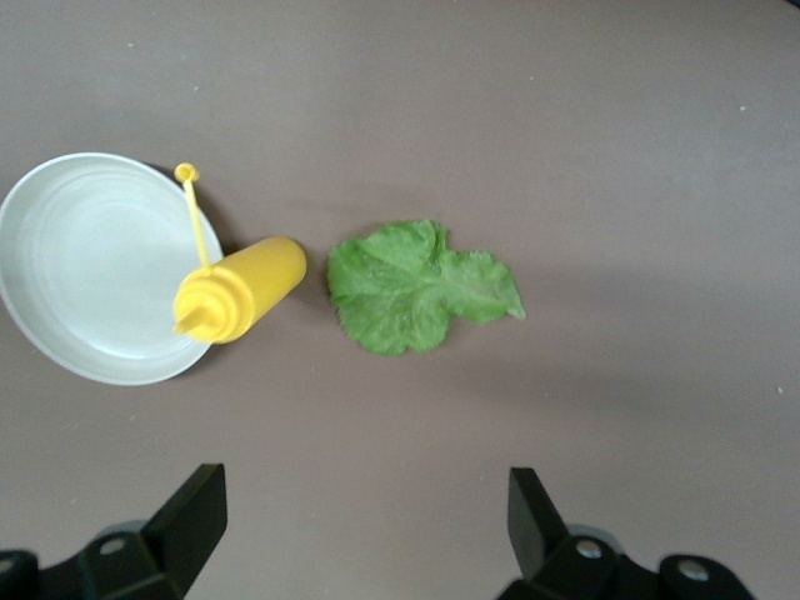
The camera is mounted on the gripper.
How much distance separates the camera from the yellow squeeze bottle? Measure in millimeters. 274 mm
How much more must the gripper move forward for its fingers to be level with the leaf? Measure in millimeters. 251 mm
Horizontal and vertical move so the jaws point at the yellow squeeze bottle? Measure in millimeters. left by 90 mm; up by 49 mm
